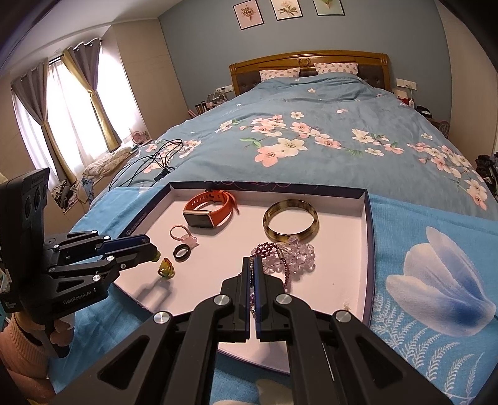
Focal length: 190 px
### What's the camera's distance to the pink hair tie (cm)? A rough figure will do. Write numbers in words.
Twenty-two centimetres

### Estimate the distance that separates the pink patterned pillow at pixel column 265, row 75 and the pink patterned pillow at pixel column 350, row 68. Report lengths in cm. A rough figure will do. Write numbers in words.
Ninety centimetres

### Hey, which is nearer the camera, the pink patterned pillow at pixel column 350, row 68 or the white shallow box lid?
The white shallow box lid

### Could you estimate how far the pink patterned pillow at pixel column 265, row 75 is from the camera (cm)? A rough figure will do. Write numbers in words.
One hundred sixty-four centimetres

